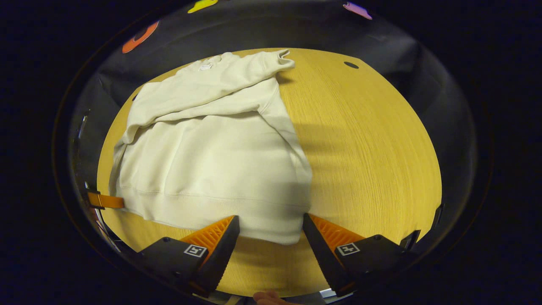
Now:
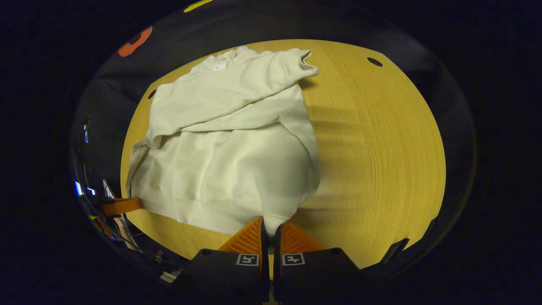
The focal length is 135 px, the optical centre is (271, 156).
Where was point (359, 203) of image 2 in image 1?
[355, 192]
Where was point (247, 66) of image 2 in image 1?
[230, 65]
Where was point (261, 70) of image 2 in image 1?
[242, 66]
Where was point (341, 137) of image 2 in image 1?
[321, 123]
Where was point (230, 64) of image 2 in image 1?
[214, 66]
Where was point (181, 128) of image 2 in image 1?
[156, 118]
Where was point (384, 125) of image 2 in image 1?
[365, 114]
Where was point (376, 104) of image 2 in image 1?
[355, 97]
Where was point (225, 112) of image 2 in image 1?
[202, 101]
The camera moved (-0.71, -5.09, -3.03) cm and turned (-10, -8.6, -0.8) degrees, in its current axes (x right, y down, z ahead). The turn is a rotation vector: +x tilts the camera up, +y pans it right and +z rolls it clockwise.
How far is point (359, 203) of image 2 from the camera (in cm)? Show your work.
Match in image 1: (355, 192)
Lens distortion: too large to triangulate
Depth ~ 16.1 cm
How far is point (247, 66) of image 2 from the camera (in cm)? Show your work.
Match in image 1: (230, 65)
Lens distortion: too large to triangulate
Depth ~ 23.2 cm
